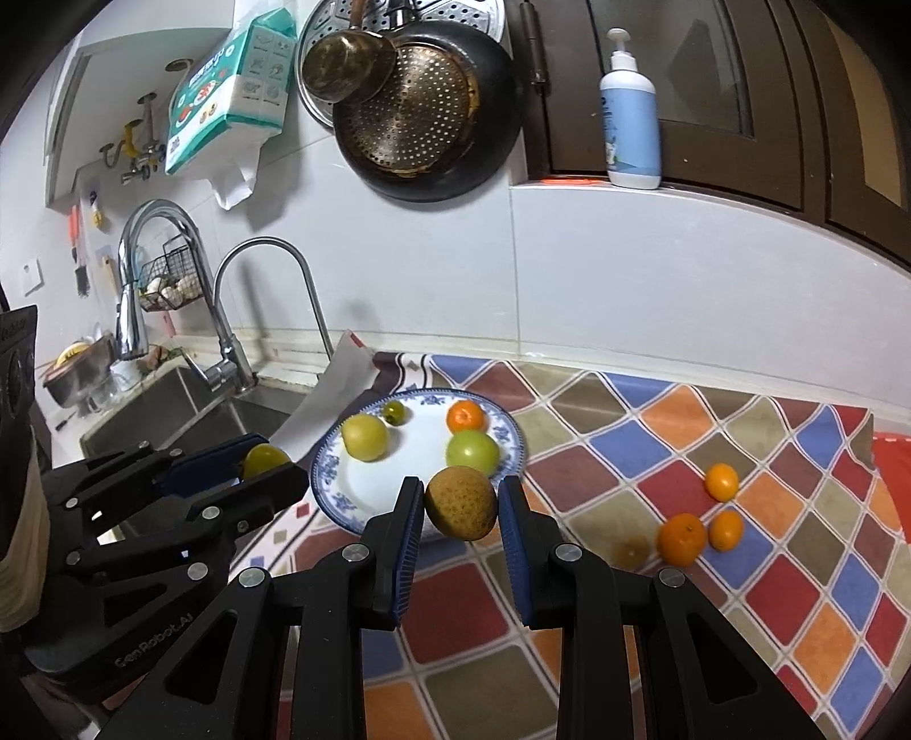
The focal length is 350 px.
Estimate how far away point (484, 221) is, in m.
0.353
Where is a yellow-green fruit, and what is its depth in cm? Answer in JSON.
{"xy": [365, 435], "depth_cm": 33.5}
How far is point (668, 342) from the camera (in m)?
0.344
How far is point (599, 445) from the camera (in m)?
0.340
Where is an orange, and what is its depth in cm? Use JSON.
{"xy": [681, 535], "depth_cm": 20.5}
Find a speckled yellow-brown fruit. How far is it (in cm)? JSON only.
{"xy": [460, 499], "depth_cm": 11.4}
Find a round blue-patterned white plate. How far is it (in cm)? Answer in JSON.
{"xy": [352, 492], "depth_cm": 31.9}
